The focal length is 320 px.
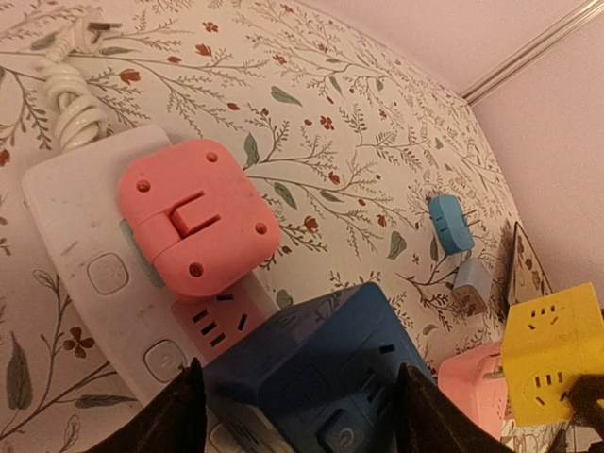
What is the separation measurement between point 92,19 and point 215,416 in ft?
0.790

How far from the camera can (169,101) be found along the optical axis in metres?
0.196

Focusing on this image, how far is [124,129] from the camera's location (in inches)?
6.69

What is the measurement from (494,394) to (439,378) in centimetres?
6.6

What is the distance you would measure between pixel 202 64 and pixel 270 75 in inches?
2.54

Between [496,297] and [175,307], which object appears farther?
[496,297]

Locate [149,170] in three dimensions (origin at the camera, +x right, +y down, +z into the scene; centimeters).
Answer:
(-6.1, -2.1, 12.1)

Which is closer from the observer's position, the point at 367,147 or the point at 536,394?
the point at 536,394

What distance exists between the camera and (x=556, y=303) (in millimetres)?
143

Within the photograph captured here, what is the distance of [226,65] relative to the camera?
24.0 centimetres

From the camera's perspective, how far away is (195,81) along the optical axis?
216 millimetres

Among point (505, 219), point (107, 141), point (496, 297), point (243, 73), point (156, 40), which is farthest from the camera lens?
point (505, 219)

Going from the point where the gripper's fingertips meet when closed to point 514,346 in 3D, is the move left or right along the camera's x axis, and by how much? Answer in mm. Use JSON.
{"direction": "right", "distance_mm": 112}

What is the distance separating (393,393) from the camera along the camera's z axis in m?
0.092

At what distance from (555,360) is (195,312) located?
0.172 metres

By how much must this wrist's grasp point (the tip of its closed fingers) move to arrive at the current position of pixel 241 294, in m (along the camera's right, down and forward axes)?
(-0.027, -0.019, 0.048)

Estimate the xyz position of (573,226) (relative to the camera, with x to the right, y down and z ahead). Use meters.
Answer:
(0.554, 0.008, 0.487)

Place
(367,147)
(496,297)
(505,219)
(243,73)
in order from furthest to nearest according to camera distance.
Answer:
(505,219)
(496,297)
(367,147)
(243,73)

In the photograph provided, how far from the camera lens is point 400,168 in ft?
1.059

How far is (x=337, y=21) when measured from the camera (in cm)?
41.2

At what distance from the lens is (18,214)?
118 millimetres

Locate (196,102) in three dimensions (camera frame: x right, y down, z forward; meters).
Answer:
(-0.072, -0.084, 0.209)

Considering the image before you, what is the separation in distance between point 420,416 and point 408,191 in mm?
267

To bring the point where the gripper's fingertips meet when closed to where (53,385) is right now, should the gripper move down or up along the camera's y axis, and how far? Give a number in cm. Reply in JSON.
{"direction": "down", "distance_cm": 2.1}

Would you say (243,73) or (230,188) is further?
(243,73)

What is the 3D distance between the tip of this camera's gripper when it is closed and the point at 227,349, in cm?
4.2

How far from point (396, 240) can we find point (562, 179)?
20.77 inches
